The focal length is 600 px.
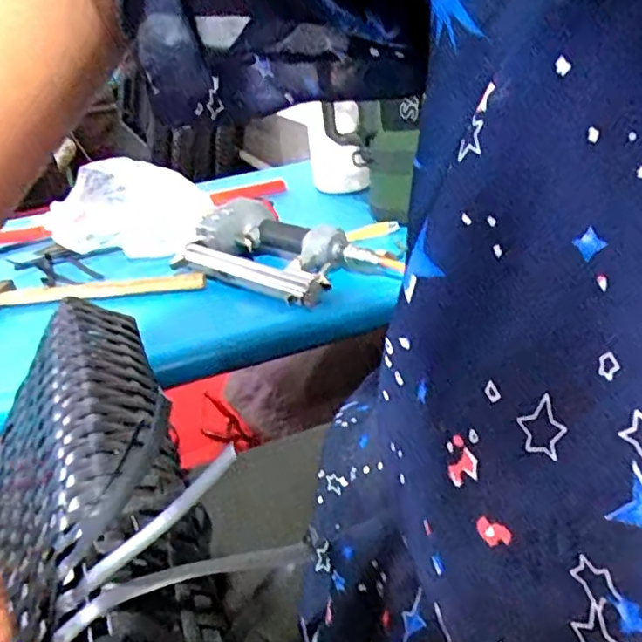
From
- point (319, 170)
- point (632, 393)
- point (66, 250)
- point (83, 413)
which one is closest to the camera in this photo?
point (632, 393)

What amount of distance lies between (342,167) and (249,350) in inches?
18.50

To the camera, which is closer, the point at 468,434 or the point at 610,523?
the point at 610,523

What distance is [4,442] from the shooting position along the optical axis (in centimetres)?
49.2

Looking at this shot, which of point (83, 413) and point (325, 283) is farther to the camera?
point (325, 283)

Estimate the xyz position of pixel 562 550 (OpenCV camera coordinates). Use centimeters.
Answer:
(6.4, 6.1, 15.8)

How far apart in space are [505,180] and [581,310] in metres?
0.045

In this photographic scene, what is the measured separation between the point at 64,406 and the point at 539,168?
315mm

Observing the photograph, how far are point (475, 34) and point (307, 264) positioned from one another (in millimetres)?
556

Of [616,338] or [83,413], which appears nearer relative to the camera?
[616,338]

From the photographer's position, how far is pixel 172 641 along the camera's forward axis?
0.249m

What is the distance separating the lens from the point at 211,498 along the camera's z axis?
1.467 ft

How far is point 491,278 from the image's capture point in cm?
18.3

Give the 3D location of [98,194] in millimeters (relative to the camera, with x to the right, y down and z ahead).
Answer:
(-336, -191, 903)

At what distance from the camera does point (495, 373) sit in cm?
17.8

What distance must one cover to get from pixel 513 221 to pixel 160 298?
2.049ft

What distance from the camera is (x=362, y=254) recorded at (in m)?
0.721

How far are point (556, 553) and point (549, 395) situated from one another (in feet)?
0.138

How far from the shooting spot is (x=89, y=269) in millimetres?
876

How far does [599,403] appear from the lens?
0.145 m

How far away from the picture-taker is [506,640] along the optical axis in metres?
0.171

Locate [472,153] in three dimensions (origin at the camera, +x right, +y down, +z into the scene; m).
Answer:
(0.046, -0.051, 0.181)

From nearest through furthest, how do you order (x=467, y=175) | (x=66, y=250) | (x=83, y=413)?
(x=467, y=175), (x=83, y=413), (x=66, y=250)
